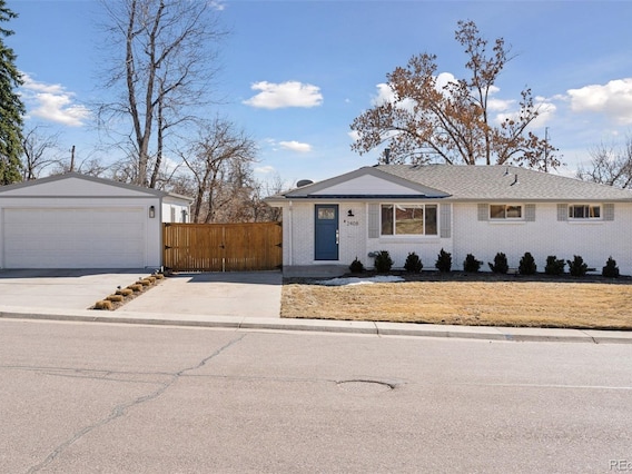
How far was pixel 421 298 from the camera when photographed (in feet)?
48.1

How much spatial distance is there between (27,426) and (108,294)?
10.3 m

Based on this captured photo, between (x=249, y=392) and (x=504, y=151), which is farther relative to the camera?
(x=504, y=151)

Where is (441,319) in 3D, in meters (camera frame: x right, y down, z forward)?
(2.63, 1.74, 11.87)

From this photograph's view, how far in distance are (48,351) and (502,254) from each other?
51.9 ft

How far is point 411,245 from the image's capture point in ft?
67.4

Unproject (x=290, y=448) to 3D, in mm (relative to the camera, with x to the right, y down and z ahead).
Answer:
(-206, 1751, 4695)

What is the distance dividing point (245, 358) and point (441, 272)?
1307cm

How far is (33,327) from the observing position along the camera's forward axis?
10914 mm

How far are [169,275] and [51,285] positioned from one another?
4.00 metres

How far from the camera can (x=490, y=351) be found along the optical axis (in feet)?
30.7

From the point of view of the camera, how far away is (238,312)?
42.1ft

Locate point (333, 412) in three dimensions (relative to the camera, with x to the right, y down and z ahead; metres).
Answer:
(0.17, 1.76, 5.71)

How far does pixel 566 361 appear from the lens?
8.52 metres

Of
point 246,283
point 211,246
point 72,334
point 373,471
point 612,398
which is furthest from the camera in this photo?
point 211,246

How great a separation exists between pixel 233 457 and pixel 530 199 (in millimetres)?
18084

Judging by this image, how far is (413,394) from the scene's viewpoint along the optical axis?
6.42 meters

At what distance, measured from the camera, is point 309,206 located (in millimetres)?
20490

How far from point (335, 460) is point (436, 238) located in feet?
54.8

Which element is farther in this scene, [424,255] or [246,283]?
[424,255]

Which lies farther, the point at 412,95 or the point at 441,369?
the point at 412,95

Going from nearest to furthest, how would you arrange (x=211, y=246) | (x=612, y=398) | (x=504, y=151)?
(x=612, y=398), (x=211, y=246), (x=504, y=151)

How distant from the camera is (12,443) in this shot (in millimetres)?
4739
